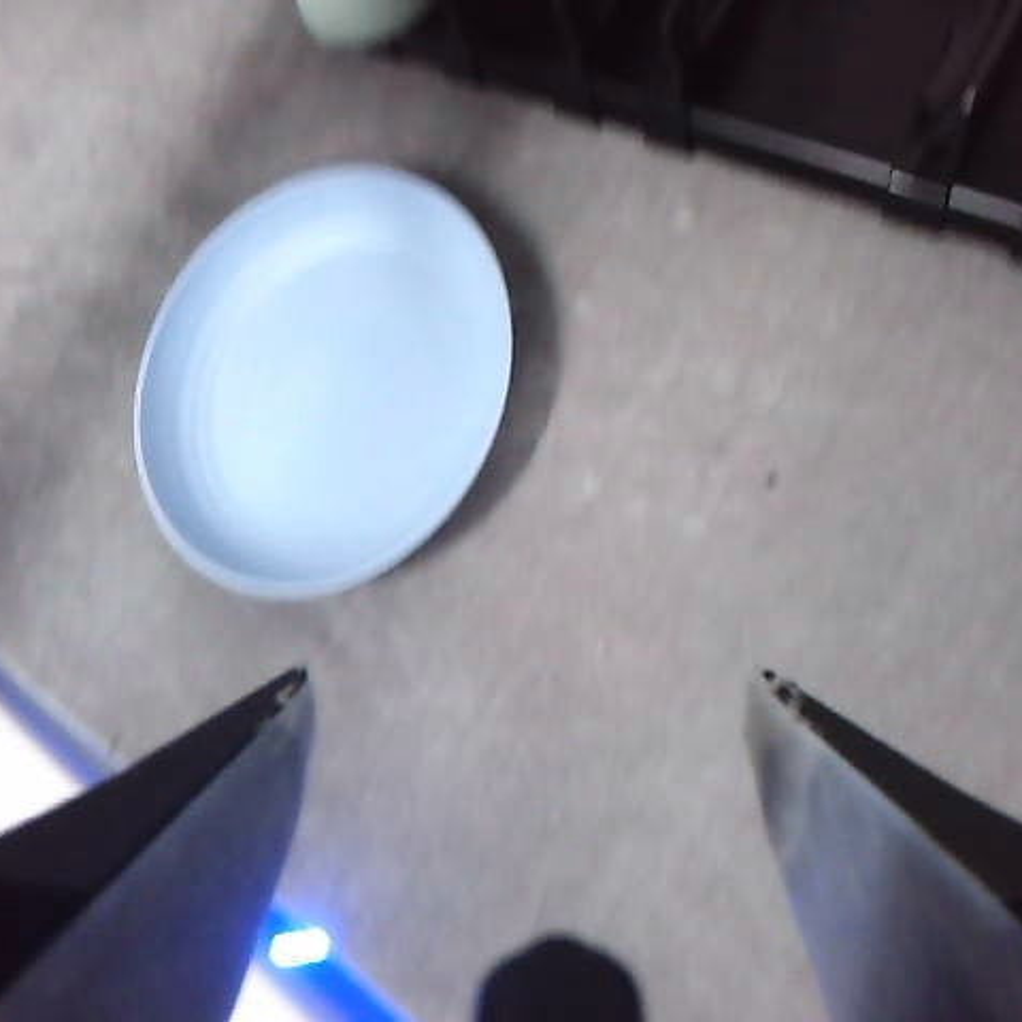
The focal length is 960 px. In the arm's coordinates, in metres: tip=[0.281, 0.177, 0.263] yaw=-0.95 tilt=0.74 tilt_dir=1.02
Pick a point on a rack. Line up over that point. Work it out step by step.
Rack: pixel (1020, 122)
Spot straight below the gripper: (763, 763)
Offset right in the picture ≈ 0.113 m
Offset up in the picture ≈ 0.236 m
Picture right, in the arm's axes = (cos(yaw), sin(yaw)) = (cos(-0.95), sin(-0.95)) = (0.582, -0.813)
Picture up, in the arm's axes = (-sin(yaw), cos(yaw)) = (0.813, 0.582)
Move = offset right × picture right + offset up × picture up = 0.113 × (0.582, -0.813) + 0.236 × (0.813, 0.582) = (0.258, 0.045) m
New position = tip + move = (0.281, 0.177) + (0.258, 0.045) = (0.539, 0.222) m
Distance to move = √(0.258² + 0.045²) = 0.262 m
Already lined up (within 0.02 m)? 0.262 ≥ 0.02, so no
